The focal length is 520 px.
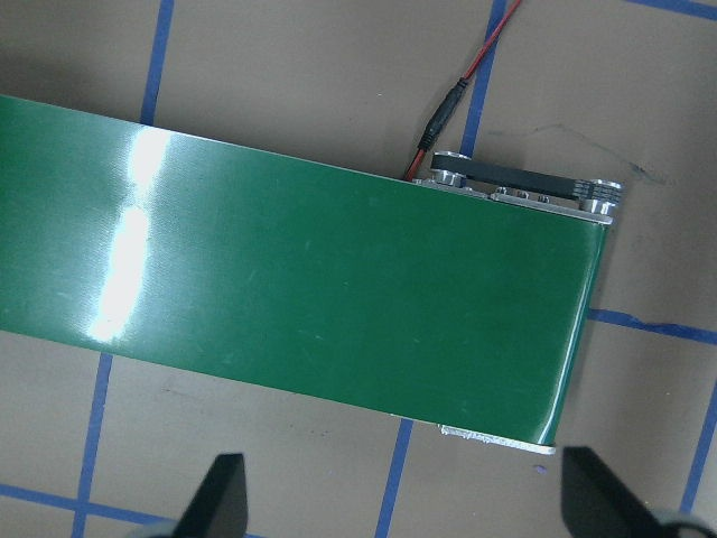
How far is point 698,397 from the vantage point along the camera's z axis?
408 millimetres

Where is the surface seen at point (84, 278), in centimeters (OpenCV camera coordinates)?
(-18.3, 0.7, 33.9)

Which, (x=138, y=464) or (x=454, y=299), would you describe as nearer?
(x=454, y=299)

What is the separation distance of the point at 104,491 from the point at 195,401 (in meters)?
0.107

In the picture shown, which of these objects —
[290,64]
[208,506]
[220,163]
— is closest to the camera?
[208,506]

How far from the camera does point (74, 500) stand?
0.419 meters

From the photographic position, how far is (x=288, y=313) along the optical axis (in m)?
0.339

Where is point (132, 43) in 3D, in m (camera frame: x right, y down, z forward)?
(-0.171, -0.168, 0.385)

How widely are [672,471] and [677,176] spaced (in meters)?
0.234

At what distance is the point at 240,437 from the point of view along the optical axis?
0.413 meters

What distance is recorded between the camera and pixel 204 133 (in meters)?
0.391

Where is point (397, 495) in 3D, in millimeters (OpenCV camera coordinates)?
(27, 183, 417)

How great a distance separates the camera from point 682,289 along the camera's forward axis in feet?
1.313

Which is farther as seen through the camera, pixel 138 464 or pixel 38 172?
pixel 138 464

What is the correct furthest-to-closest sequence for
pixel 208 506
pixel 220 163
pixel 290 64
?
pixel 290 64 → pixel 220 163 → pixel 208 506

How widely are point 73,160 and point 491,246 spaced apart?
27.3 centimetres

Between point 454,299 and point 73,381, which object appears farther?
point 73,381

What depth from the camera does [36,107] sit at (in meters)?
0.326

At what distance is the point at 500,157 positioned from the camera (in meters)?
0.391

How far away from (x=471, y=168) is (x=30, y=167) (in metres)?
0.286

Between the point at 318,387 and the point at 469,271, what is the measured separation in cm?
12.4

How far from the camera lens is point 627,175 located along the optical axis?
39.2 centimetres

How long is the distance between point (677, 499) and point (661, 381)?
0.100 m
